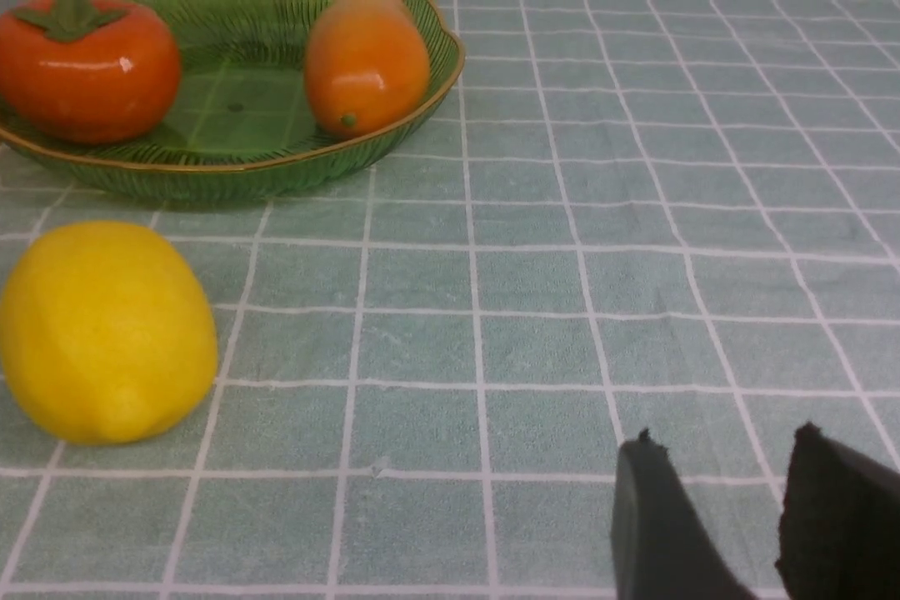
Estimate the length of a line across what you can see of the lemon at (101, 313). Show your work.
True size ≈ 7.6 cm
Endpoints: (87, 222), (123, 442)
Apparent size = √((123 − 87)² + (442 − 222)²) = 223 px
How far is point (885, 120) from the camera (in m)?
0.445
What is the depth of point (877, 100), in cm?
46.3
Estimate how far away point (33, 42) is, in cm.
35.4
